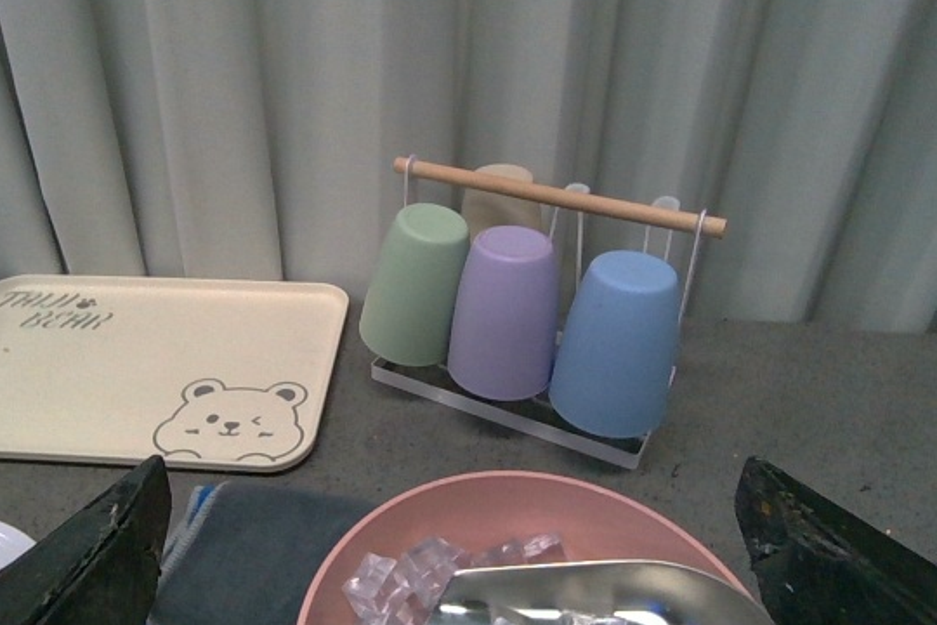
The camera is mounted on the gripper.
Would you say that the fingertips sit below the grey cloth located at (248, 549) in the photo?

No.

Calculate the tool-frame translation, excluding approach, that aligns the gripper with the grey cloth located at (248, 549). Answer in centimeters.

9.1 centimeters to the left, then 26.4 centimeters down.

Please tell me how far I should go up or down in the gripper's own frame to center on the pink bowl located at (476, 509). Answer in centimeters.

19.6 centimeters down.

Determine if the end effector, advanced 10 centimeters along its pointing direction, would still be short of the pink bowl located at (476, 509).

Yes.

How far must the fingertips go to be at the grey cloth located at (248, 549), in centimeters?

35.5 centimeters.

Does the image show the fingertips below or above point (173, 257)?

Below.

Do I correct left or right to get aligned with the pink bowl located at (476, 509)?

Right.

